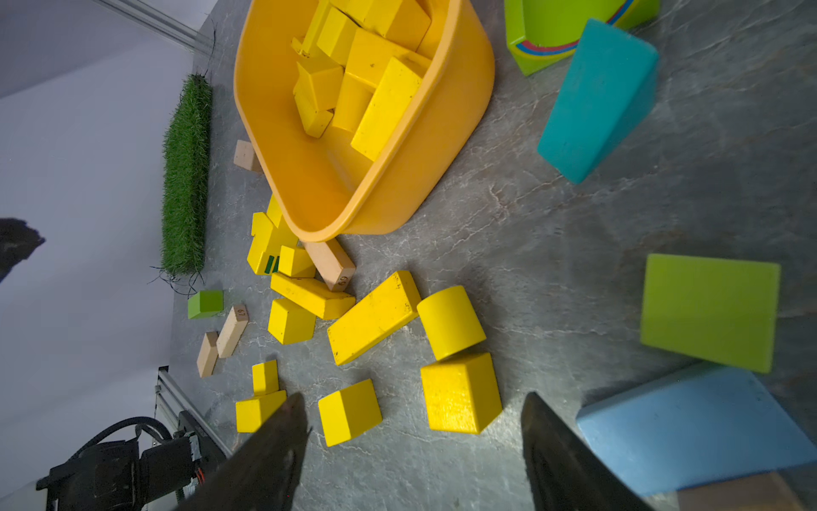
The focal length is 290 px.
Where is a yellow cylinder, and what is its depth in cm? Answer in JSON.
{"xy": [449, 320], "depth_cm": 15.3}
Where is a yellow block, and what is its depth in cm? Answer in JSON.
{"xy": [384, 311], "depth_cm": 19.8}
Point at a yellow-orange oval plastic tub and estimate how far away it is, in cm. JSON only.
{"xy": [336, 192], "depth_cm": 23.5}
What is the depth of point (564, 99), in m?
0.13
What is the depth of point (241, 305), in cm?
37.6
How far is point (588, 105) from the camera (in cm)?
12.1
